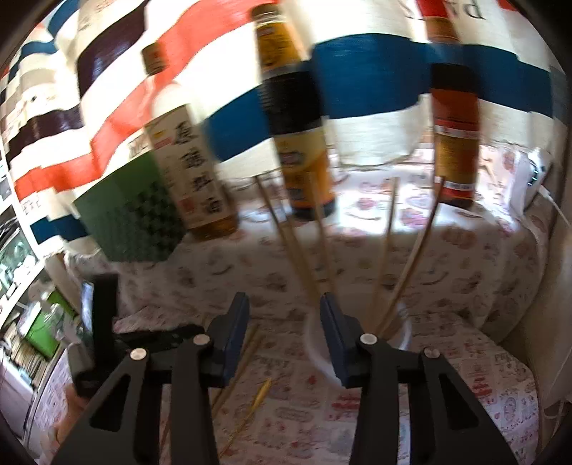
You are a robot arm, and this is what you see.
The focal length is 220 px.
Question: how far away is point [166, 95] from the camera in this shot
Answer: approx. 166 mm

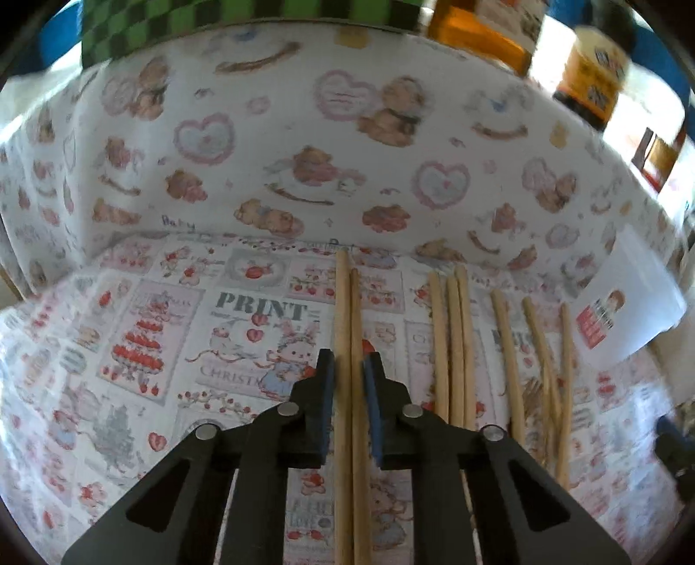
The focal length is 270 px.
Question: how far away is point [322, 433] from the camera in this shot
Answer: approx. 71 mm

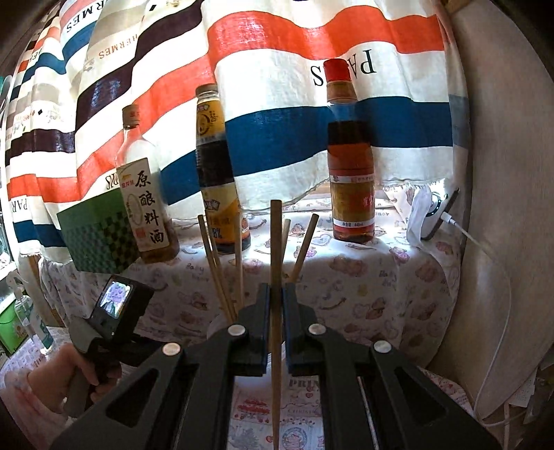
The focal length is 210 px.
Question: how far away is point [433, 199] from the camera in this shot
Answer: approx. 236 mm

